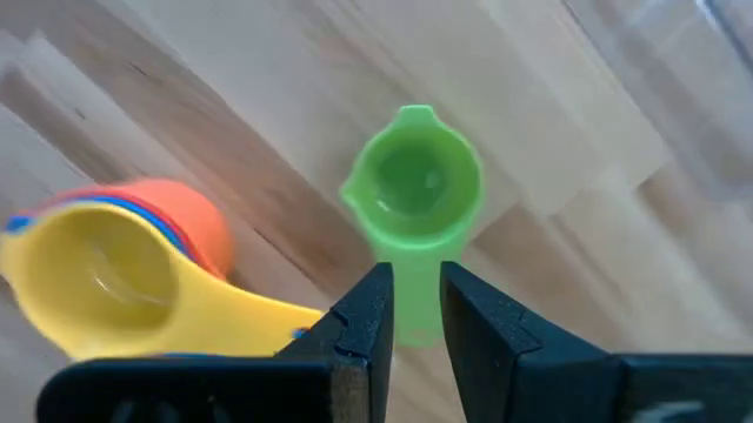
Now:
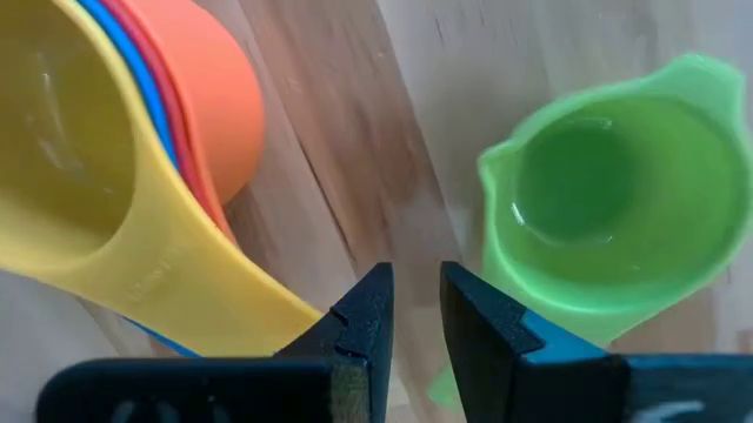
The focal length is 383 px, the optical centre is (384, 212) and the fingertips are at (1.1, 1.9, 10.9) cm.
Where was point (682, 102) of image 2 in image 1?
[416, 125]
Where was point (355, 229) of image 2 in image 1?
[312, 266]
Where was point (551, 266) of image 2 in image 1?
[415, 228]
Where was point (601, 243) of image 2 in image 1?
[438, 205]
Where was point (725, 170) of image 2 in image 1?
[456, 145]
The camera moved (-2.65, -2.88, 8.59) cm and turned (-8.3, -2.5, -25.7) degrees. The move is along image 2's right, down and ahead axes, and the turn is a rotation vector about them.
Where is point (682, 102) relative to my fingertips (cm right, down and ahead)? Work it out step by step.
In image 1: (416, 125)
Lens distortion: small
Corrected for the turn = (416, 125) rotated by (8.3, 2.5, 25.7) degrees = (483, 93)
Parallax in x = 483 - 682 = -199 px
Pixels from centre = 483 - 384 = 99 px
Depth = (focal length * move right - pixels from centre * move ahead) / parallax = (383 * (-2.65) - 99 * 8.59) / (-199) = (-1014.95 - 850.41) / (-199) = -1865.36 / (-199) = 9.4 cm
Right of the camera = (x - centre x) * depth / focal length = (682 - 384) * 9.4 / 383 = 7.3 cm
Down from the camera = (y - centre y) * depth / focal length = (102 - 212) * 9.4 / 383 = -2.7 cm
From the fingertips = (right, down, depth) - fingertips = (7.3, -2.7, 9.4) - (1.1, 1.9, 10.9) = (6.2, -4.6, -1.5) cm
Between the fingers? no
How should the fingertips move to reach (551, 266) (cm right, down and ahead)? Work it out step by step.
In image 1: (415, 228)
Lens distortion: small
Corrected for the turn = (415, 228) rotated by (8.3, 2.5, 25.7) degrees = (434, 190)
Parallax in x = 434 - 551 = -117 px
Pixels from centre = 434 - 384 = 50 px
Depth = (focal length * move right - pixels from centre * move ahead) / parallax = (383 * (-2.65) - 50 * 8.59) / (-117) = (-1014.95 - 429.5) / (-117) = -1444.45 / (-117) = 12.3 cm
Right of the camera = (x - centre x) * depth / focal length = (551 - 384) * 12.3 / 383 = 5.4 cm
Down from the camera = (y - centre y) * depth / focal length = (266 - 212) * 12.3 / 383 = 1.7 cm
From the fingertips = (right, down, depth) - fingertips = (5.4, 1.7, 12.3) - (1.1, 1.9, 10.9) = (4.3, -0.2, 1.4) cm
Between the fingers? maybe
